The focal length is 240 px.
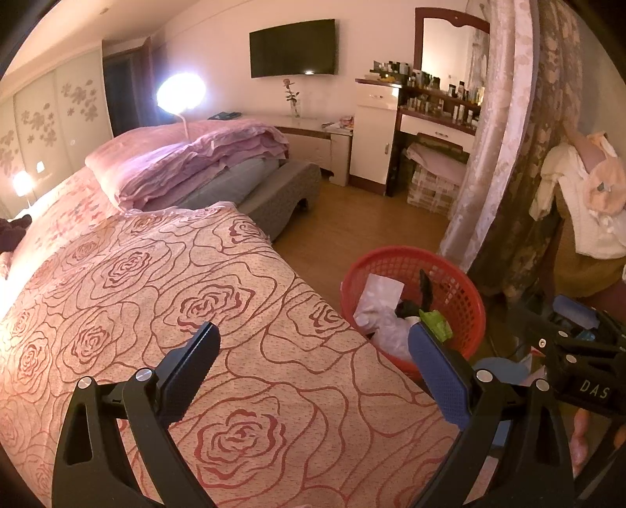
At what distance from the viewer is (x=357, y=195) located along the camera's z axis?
162.1 cm

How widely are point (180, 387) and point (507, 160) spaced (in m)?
0.80

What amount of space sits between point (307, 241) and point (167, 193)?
733mm

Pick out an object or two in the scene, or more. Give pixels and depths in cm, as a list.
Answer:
- bed [164, 297]: 22.7 cm

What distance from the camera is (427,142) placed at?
1.52 m

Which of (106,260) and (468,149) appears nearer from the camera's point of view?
(106,260)

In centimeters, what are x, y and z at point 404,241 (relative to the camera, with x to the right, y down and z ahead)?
(50.8, -10.3, 126.4)

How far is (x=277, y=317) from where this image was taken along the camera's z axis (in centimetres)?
21.7

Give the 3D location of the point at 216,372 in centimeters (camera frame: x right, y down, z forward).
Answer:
(-8.0, 9.3, 17.4)

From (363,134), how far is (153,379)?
1.65m

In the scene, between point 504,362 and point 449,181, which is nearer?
point 504,362

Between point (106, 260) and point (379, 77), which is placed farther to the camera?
point (379, 77)

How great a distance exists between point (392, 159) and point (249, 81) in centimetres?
175.8

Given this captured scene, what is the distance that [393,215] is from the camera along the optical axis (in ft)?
4.75

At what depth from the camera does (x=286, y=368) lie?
0.18 metres

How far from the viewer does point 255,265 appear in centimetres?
26.7

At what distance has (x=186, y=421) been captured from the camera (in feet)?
0.45

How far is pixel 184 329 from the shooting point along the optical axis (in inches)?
7.93
